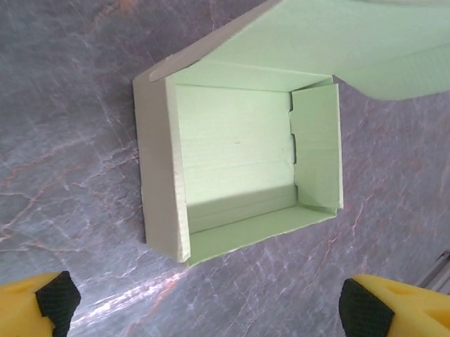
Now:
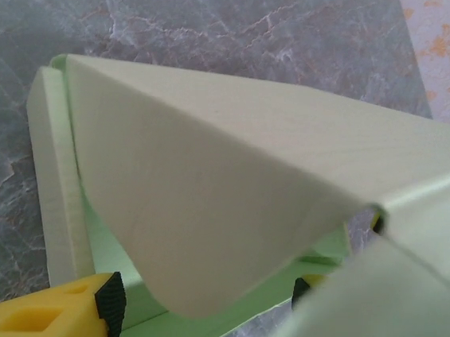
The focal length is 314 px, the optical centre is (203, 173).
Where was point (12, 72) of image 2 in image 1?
[153, 61]
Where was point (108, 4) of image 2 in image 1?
[211, 8]
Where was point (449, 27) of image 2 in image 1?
out of view
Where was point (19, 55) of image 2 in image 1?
[157, 49]
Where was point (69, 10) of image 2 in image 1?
[187, 14]
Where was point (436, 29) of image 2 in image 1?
out of view
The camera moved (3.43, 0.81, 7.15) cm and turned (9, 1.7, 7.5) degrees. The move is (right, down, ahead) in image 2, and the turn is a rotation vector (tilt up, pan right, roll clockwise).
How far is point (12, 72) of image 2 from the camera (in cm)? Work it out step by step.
Match in image 1: (153, 61)
Lens distortion: small
Corrected for the turn = (153, 61) rotated by (-9, -1.7, -7.5) degrees = (135, 121)
Shift in x = 135 - 12 = 123 px
Pixels from centre = 135 - 203 = -68 px
Depth = (focal length * move right - pixels from centre * move ahead) / shift = (314 * 3.43 - (-68) * 7.15) / 123 = (1077.02 - (-486.2)) / 123 = 1563.22 / 123 = 12.7 cm
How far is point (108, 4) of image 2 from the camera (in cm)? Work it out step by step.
Match in image 1: (211, 8)
Lens distortion: small
Corrected for the turn = (211, 8) rotated by (-9, -1.7, -7.5) degrees = (184, 67)
Shift in x = 184 - 108 = 76 px
Pixels from centre = 184 - 203 = -19 px
Depth = (focal length * move right - pixels from centre * move ahead) / shift = (314 * 3.43 - (-19) * 7.15) / 76 = (1077.02 - (-135.85)) / 76 = 1212.87 / 76 = 16.0 cm
